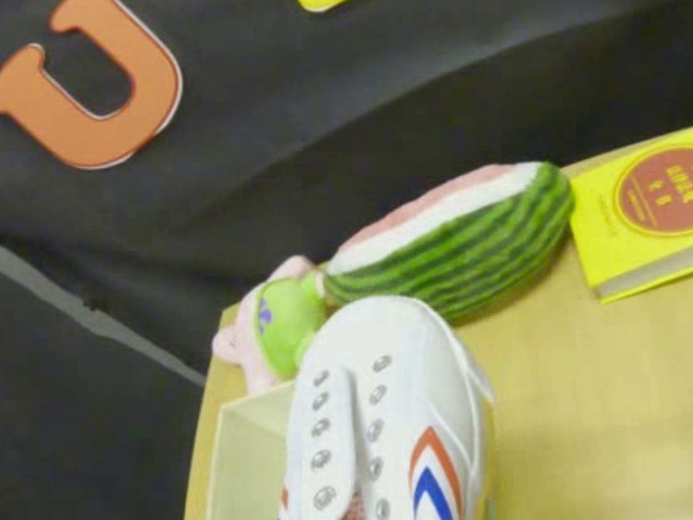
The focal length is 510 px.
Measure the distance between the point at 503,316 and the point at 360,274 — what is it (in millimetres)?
173

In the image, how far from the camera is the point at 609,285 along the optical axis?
1.515 ft

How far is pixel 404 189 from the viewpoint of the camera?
76.2cm

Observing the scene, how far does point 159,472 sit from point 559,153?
0.994 meters

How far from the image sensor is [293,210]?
80.8cm

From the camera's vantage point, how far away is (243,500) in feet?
1.289

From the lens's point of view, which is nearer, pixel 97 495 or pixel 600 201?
pixel 600 201

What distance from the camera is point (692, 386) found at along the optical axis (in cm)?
35.8

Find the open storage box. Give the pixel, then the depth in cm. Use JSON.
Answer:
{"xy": [228, 511], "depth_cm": 37.5}

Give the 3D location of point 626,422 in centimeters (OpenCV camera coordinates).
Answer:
(24.3, 15.7, 37.5)

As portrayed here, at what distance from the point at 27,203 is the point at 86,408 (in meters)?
0.460

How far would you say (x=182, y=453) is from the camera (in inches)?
38.20

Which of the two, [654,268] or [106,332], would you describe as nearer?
[654,268]

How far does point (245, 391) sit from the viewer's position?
73.8cm

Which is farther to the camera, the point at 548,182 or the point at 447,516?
the point at 548,182

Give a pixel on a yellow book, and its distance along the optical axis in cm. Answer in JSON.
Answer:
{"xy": [692, 204], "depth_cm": 42.7}

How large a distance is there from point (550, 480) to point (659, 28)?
665mm

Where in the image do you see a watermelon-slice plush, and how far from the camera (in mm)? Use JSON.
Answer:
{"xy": [466, 238], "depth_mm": 481}

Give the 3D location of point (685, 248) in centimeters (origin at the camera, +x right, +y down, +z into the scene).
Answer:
(31.3, -2.7, 40.6)

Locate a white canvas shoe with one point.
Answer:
[382, 432]

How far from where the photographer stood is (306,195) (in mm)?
787
